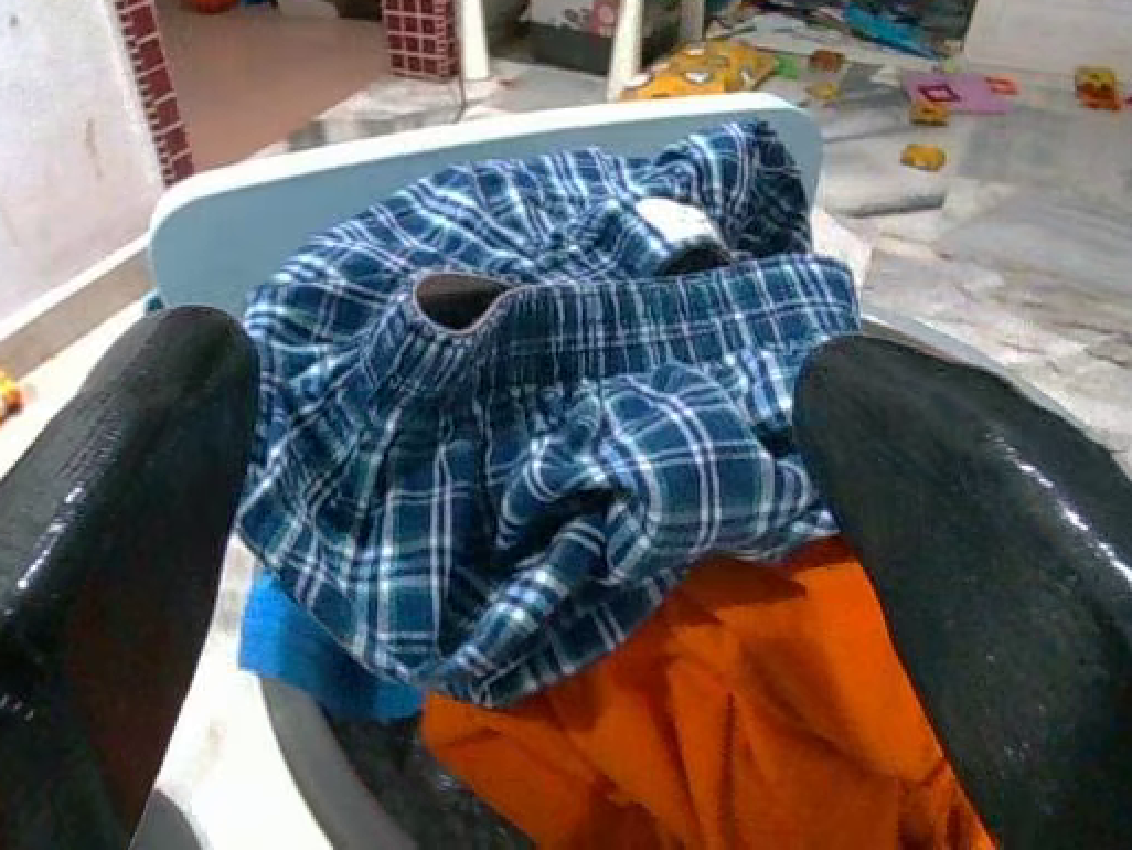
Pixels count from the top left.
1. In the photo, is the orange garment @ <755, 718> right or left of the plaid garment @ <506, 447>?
right
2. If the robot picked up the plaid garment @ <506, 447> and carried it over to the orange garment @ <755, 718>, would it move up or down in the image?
down
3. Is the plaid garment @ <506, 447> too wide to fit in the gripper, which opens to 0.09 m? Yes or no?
yes
